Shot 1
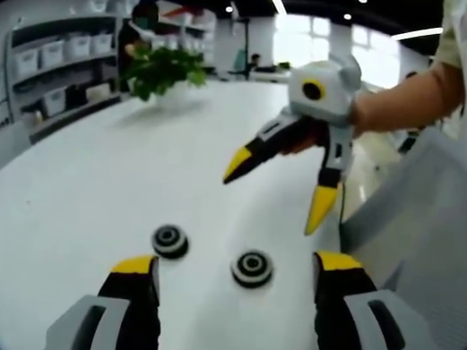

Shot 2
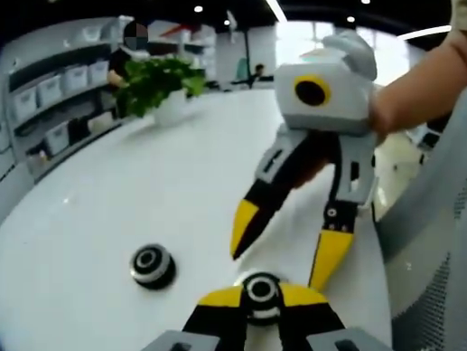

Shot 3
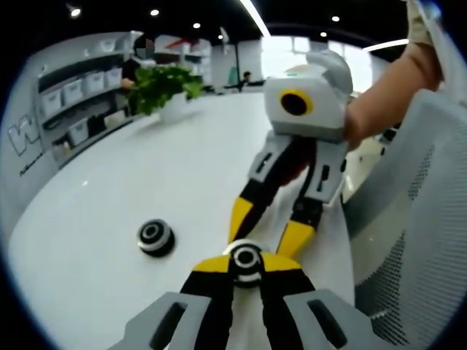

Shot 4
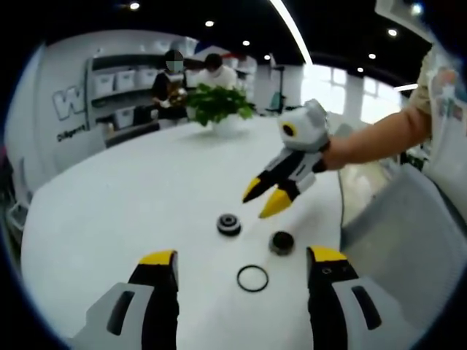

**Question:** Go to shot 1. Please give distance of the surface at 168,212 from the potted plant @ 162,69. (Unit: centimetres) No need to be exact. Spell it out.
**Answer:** fifty-seven centimetres

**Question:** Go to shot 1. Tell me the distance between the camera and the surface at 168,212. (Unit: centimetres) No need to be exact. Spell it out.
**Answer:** twenty-six centimetres

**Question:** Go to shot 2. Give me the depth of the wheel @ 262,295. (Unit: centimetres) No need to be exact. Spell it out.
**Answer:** eleven centimetres

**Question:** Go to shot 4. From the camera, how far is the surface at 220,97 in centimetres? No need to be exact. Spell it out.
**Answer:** sixty-eight centimetres

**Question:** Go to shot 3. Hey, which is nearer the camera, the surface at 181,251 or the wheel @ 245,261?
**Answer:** the wheel @ 245,261

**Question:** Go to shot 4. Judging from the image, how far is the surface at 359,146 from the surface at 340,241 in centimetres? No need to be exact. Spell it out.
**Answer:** eighteen centimetres

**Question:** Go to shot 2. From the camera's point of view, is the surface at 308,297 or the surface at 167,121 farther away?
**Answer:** the surface at 167,121

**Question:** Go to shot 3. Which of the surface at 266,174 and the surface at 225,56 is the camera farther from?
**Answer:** the surface at 225,56

